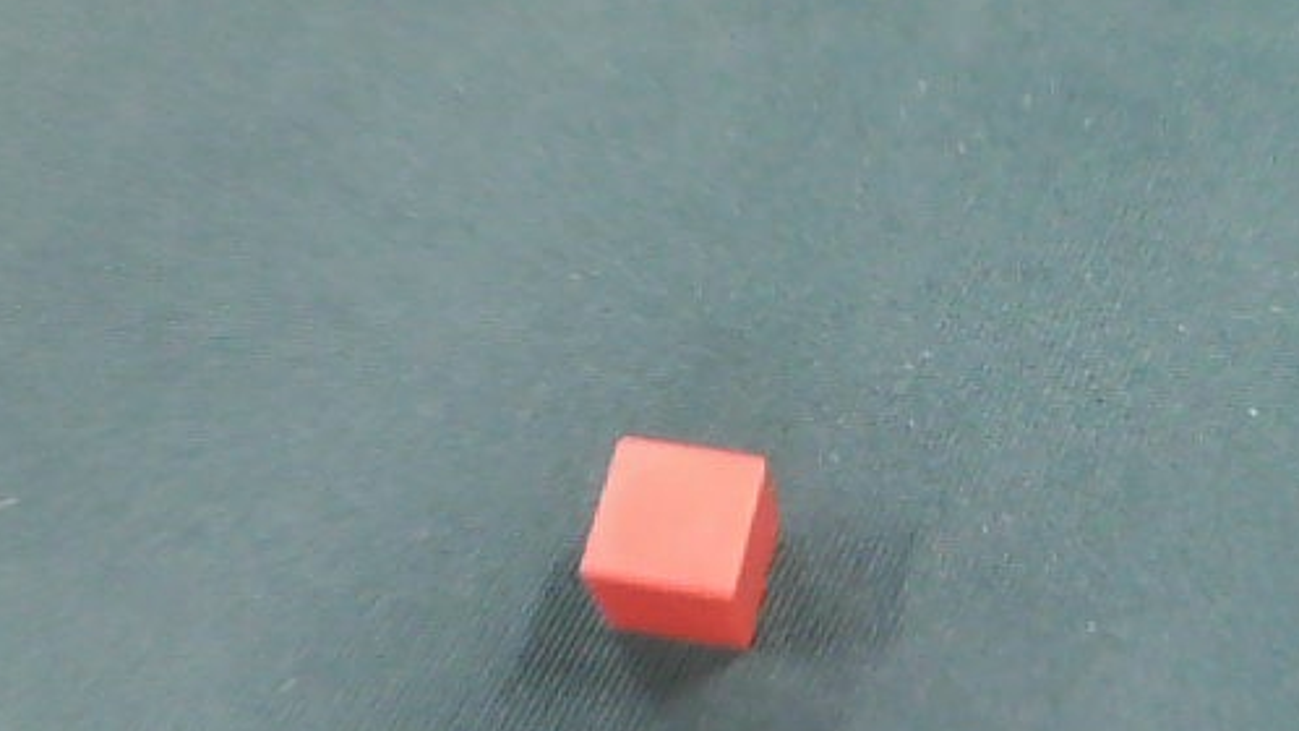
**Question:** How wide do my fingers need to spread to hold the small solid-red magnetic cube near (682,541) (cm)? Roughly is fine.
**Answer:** The small solid-red magnetic cube near (682,541): about 4 cm.

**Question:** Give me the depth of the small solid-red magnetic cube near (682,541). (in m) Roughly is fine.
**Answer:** About 0.29 m.

